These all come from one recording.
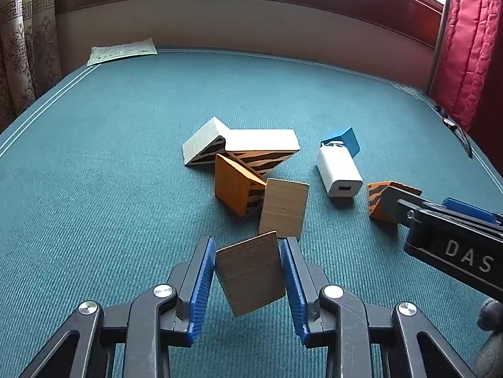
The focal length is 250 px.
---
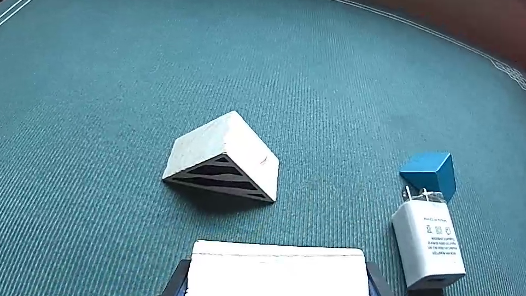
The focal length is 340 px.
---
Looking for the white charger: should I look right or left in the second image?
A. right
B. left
A
